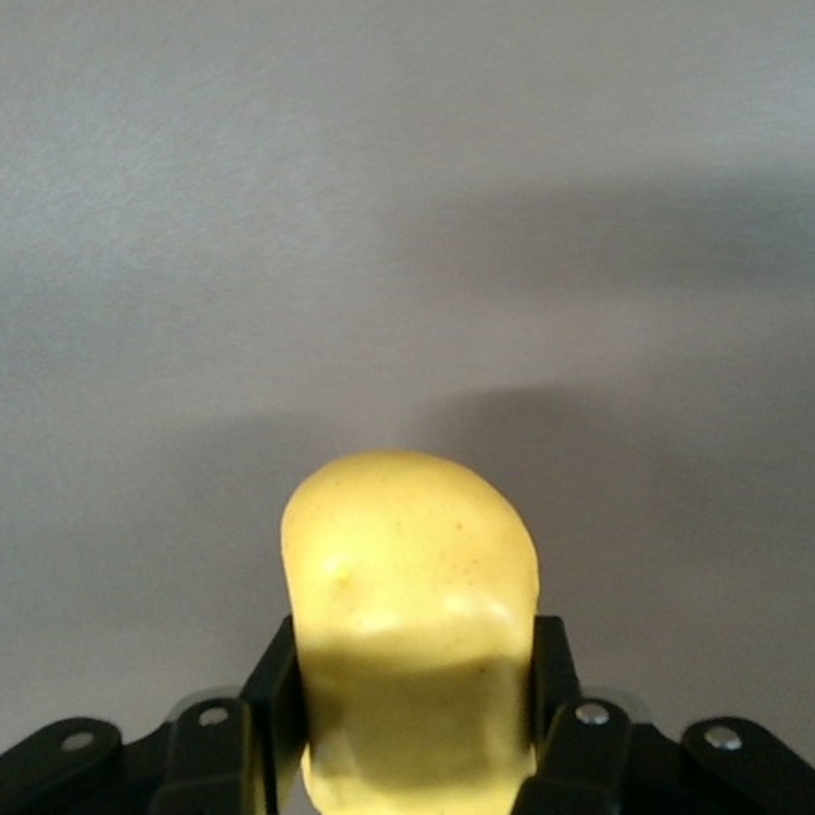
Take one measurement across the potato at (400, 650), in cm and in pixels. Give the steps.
Actual size ≈ 4.5 cm
Edge pixels: (295, 650), (532, 650)
Apparent size = 532 − 295 = 237 px
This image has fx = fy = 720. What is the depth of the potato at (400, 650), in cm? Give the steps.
Distance = focal length × actual size ÷ apparent size = 720 × 4.5 ÷ 237 = 13.7 cm
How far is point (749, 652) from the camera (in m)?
0.236
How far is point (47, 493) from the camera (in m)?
0.219
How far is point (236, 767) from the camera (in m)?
0.098
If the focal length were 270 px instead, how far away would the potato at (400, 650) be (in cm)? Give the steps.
Distance = focal length × actual size ÷ apparent size = 270 × 4.5 ÷ 237 = 5.1 cm
